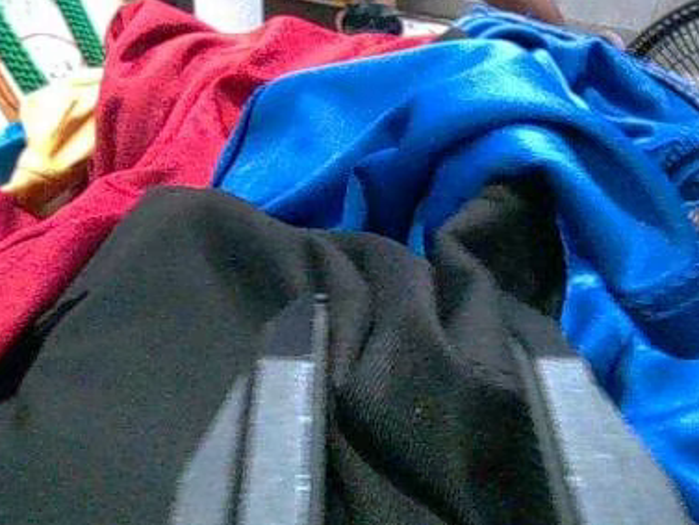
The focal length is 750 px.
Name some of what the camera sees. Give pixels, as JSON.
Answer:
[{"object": "black garment", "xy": [197, 414]}]

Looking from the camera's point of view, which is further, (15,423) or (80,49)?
(80,49)

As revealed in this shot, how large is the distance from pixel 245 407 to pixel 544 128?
0.073m

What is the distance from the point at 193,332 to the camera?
4.87 inches

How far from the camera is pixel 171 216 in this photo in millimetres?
141

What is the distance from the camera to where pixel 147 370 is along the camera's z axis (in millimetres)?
120

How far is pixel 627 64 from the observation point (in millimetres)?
280

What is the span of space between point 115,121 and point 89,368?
0.692 feet

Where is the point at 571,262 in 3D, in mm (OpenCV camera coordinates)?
(36, 0, 125)

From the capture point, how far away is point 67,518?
107 mm

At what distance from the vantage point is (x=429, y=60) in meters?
0.173

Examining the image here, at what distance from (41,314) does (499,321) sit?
4.98 inches

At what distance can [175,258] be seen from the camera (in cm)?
13.5

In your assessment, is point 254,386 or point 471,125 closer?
point 254,386

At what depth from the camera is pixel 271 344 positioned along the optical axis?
0.307 ft

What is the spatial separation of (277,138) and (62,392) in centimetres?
9.8

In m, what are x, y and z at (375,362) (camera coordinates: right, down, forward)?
(0.003, 0.012, 0.093)

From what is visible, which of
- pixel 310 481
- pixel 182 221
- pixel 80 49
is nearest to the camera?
pixel 310 481
